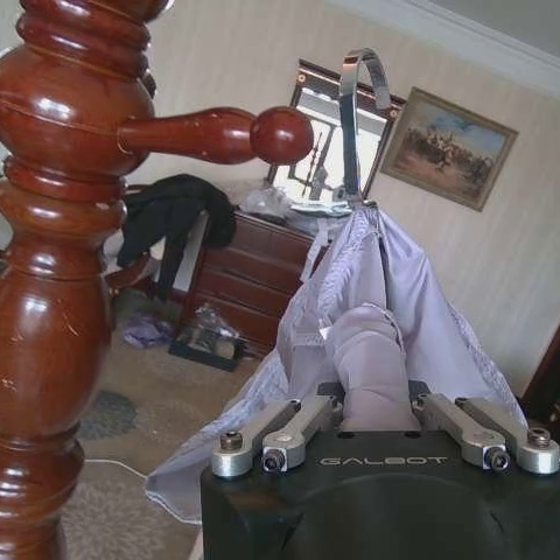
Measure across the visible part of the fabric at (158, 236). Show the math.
Actual size ≈ 68.2 cm
Endpoints: (125, 266), (214, 187)
Size in pixels = √((214 − 125)² + (266 − 187)²) = 119 px
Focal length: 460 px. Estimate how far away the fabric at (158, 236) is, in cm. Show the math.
Distance from the camera = focal length × actual size ÷ size in pixels = 460 × 68.2 ÷ 119 = 263.6 cm
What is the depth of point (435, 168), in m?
3.290
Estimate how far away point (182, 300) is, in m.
3.311
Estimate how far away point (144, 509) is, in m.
1.650
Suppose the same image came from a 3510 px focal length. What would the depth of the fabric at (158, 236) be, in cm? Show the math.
Distance from the camera = focal length × actual size ÷ size in pixels = 3510 × 68.2 ÷ 119 = 2011.6 cm
